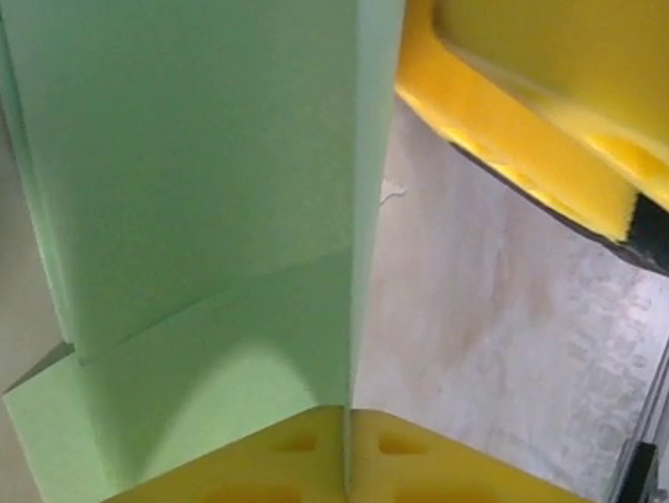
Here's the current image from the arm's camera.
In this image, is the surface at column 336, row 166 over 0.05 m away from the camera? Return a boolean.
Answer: True
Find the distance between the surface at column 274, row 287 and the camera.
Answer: Depth: 11.0 cm.
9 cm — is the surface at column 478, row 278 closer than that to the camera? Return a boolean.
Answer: False
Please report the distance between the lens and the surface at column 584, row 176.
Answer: Around 13.1 cm.
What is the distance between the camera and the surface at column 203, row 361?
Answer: Roughly 10.4 cm from the viewpoint.
